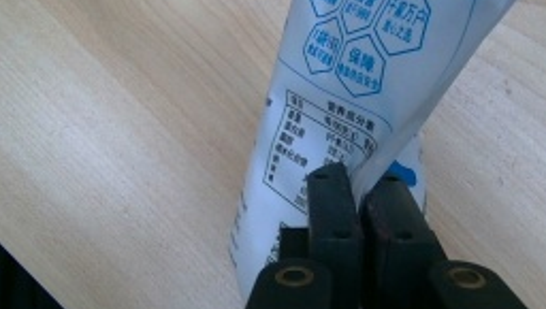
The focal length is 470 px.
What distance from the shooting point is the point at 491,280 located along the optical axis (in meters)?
0.07

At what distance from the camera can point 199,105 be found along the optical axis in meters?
0.22

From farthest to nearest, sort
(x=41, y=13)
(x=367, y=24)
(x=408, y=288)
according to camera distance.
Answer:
(x=41, y=13), (x=367, y=24), (x=408, y=288)

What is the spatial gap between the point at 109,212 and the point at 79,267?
29 millimetres

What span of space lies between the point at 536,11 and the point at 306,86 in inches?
5.88

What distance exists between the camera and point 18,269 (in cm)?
27.5

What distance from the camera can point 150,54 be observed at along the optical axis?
0.22m

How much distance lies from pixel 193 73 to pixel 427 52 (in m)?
0.15

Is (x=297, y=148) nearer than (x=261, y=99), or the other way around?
(x=297, y=148)

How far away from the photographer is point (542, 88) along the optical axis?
0.21 metres

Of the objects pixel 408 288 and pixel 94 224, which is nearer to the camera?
pixel 408 288

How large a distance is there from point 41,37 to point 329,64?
0.561 ft

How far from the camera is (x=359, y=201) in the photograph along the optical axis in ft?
0.34

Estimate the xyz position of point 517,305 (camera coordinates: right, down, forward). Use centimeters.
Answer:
(3.5, 2.1, 6.1)

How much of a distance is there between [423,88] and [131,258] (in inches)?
6.57

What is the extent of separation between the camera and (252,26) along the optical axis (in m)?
0.22

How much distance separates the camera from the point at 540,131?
204mm

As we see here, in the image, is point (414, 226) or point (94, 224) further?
point (94, 224)

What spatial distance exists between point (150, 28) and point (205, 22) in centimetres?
2.6

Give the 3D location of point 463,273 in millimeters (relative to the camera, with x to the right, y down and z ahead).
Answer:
(30, 19, 70)

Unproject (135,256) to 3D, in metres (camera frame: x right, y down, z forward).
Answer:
(-0.063, 0.047, 0.216)

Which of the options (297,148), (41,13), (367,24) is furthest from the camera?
(41,13)

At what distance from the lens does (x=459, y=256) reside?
0.20m
